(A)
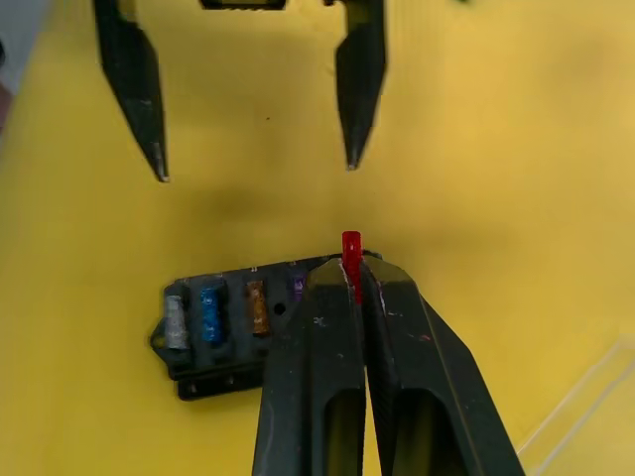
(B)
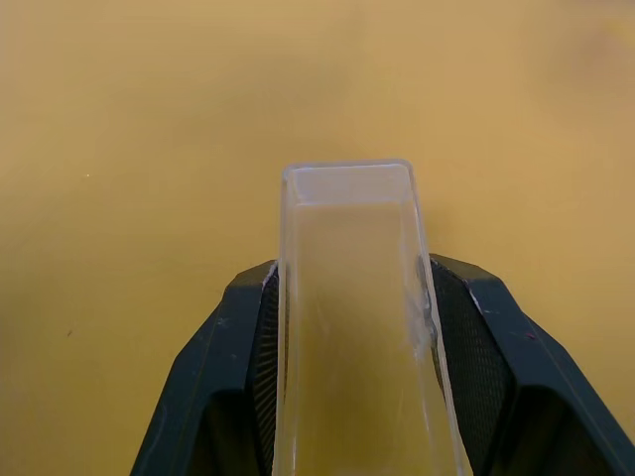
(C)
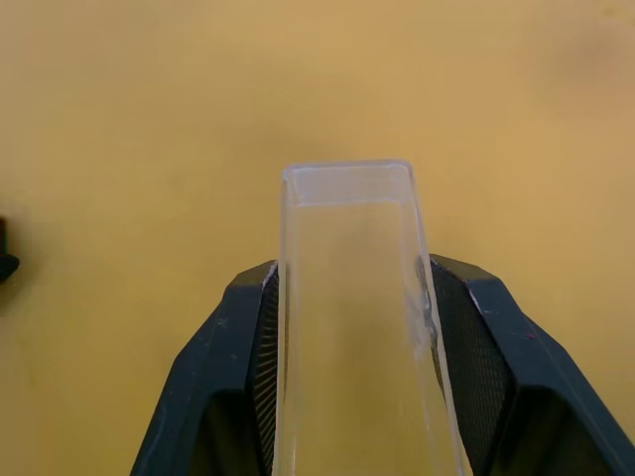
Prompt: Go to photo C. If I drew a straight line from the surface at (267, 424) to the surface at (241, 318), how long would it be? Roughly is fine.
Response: ~2 cm

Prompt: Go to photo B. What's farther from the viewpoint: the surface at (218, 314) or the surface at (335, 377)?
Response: The surface at (335, 377) is the farther one.

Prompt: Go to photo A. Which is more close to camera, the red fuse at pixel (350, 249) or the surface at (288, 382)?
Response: Closer: the surface at (288, 382)

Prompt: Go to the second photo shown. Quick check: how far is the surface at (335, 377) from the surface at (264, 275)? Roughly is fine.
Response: Roughly 3 cm in a straight line.

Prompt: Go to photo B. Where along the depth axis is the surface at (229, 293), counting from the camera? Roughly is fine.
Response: The surface at (229, 293) sits about 7 cm away.

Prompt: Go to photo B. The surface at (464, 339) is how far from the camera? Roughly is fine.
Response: 7 cm or so.

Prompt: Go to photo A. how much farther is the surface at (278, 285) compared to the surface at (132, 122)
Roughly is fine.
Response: That's about 4 cm.

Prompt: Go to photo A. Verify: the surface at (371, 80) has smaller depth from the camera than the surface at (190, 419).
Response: yes

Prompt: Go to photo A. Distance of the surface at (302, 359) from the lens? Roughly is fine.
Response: I'd say 6 cm.

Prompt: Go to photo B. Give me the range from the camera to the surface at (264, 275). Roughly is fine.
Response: The depth is 8 cm.

